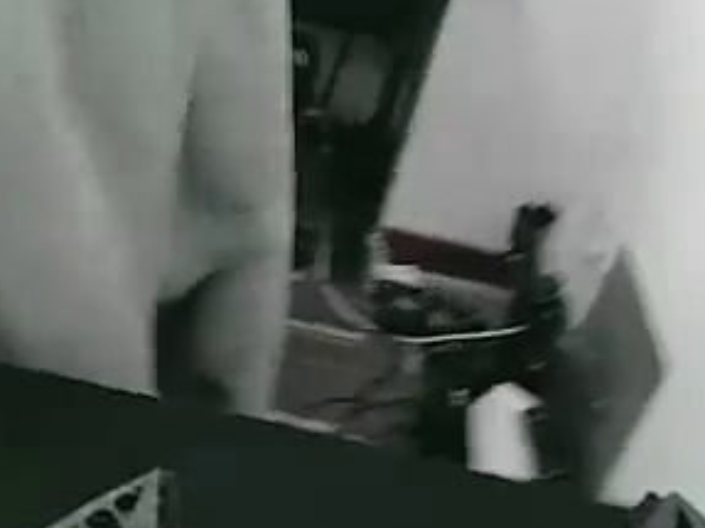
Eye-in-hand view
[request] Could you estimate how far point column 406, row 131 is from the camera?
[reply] 1.91m
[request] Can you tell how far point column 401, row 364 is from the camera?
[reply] 1.71m
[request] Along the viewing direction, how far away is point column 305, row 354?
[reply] 1.69m
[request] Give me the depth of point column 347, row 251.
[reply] 1.91m
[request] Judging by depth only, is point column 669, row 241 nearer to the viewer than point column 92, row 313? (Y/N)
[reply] N
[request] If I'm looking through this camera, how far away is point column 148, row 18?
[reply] 0.67m
